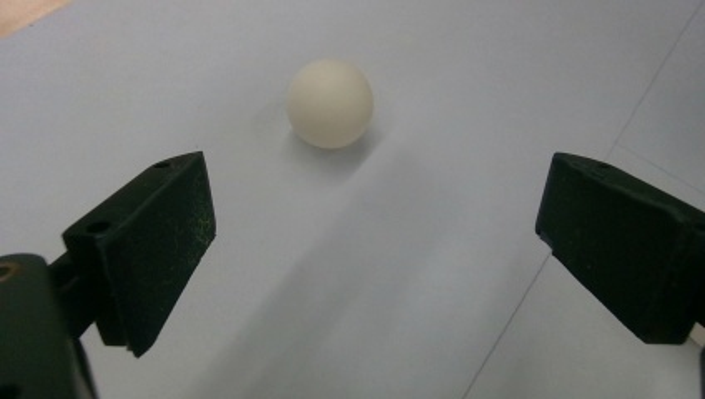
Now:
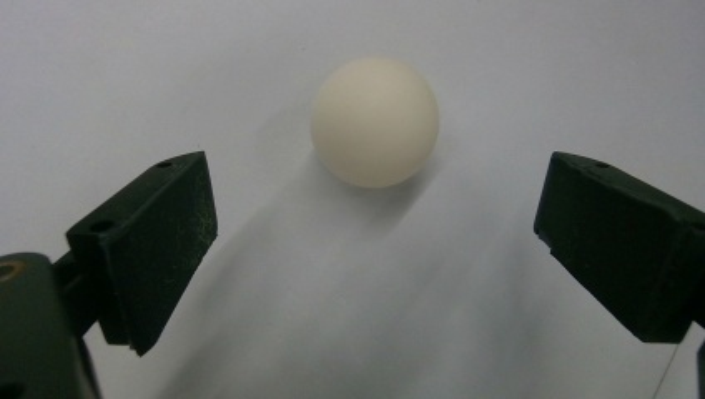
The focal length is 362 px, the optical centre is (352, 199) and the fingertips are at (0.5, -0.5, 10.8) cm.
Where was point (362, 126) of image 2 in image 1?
[320, 104]
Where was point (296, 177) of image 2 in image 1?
[280, 151]
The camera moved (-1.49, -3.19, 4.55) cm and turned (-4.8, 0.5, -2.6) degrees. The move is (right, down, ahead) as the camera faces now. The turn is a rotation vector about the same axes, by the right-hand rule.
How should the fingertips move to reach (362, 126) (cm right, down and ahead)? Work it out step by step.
In image 1: (320, 104)
Lens distortion: small
Without the rotation = (320, 104) rotated by (4.8, -0.5, 2.6) degrees = (321, 69)
Parallax in y = 69 − 126 = -57 px
Pixels from centre = 69 − 199 = -130 px
Depth = (focal length × move down − pixels from centre × move ahead) ÷ parallax = (362 × (-3.19) − (-130) × 4.55) ÷ (-57) = (-1154.78 − (-591.5)) ÷ (-57) = -563.28 ÷ (-57) = 9.9 cm
Right of the camera = (x − centre x) × depth ÷ focal length = (362 − 352) × 9.9 ÷ 362 = 0.3 cm
Down from the camera = (y − centre y) × depth ÷ focal length = (126 − 199) × 9.9 ÷ 362 = -2.0 cm
Offset = (right, down, depth) − fingertips = (0.3, -2.0, 9.9) − (0.5, -0.5, 10.8) = (-0.2, -1.5, -0.9) cm
Between the fingers? maybe
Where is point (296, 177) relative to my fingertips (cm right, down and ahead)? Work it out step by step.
In image 1: (280, 151)
Lens distortion: small
Without the rotation = (280, 151) rotated by (4.8, -0.5, 2.6) degrees = (279, 116)
Parallax in y = 116 − 177 = -61 px
Pixels from centre = 116 − 199 = -83 px
Depth = (focal length × move down − pixels from centre × move ahead) ÷ parallax = (362 × (-3.19) − (-83) × 4.55) ÷ (-61) = (-1154.78 − (-377.65)) ÷ (-61) = -777.13 ÷ (-61) = 12.7 cm
Right of the camera = (x − centre x) × depth ÷ focal length = (296 − 352) × 12.7 ÷ 362 = -2.0 cm
Down from the camera = (y − centre y) × depth ÷ focal length = (177 − 199) × 12.7 ÷ 362 = -0.8 cm
Offset = (right, down, depth) − fingertips = (-2.0, -0.8, 12.7) − (0.5, -0.5, 10.8) = (-2.5, -0.3, 1.9) cm
Between the fingers? no
